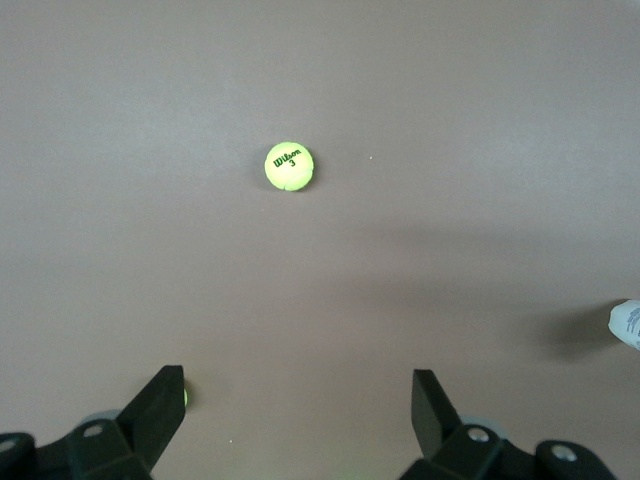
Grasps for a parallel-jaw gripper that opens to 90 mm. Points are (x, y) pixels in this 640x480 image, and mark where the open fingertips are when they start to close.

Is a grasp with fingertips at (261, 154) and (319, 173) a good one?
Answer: Yes

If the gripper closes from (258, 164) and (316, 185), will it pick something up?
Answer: Yes

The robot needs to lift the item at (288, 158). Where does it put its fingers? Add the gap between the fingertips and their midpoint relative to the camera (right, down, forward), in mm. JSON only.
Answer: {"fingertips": [[275, 193], [304, 139]], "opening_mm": 87, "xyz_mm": [-48, -111, 556]}

